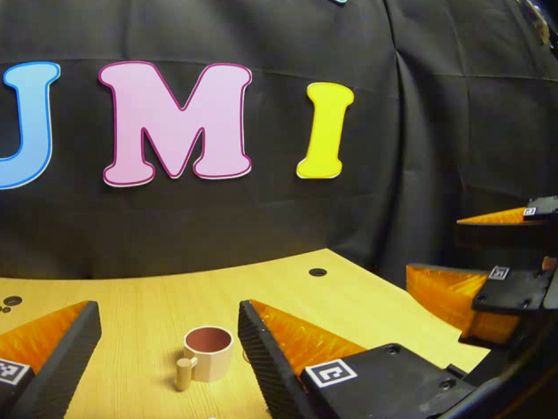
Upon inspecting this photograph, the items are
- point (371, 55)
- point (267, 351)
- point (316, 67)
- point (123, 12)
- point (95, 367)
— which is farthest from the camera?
point (371, 55)

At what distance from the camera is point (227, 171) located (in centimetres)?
66.9

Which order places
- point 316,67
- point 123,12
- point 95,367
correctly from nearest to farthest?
1. point 95,367
2. point 123,12
3. point 316,67

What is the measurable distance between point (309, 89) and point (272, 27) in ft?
0.69

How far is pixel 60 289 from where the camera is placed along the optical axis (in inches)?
21.44

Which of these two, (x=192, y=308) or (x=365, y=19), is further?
(x=365, y=19)

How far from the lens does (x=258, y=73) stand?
0.62 metres

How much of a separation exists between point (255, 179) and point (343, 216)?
0.37 metres

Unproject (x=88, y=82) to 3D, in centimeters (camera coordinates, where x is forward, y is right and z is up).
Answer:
(43.2, -37.6, 30.4)

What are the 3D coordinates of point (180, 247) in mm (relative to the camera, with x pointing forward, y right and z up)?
(694, -247, -114)

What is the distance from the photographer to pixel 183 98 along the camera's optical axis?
21.76 inches

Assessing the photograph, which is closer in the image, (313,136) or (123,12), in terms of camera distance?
(123,12)

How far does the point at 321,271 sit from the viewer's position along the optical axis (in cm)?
84.3

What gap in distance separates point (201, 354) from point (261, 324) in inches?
12.30

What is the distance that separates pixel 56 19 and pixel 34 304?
0.78 m

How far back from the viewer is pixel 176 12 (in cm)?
47.2

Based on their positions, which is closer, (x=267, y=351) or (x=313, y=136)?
(x=267, y=351)

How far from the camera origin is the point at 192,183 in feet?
2.10

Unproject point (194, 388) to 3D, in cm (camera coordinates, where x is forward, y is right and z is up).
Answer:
(37.6, -10.0, -34.3)

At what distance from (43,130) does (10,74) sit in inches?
6.97

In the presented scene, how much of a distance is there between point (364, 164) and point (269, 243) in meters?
0.42

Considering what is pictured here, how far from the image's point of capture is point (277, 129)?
70.3cm

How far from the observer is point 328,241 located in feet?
3.14
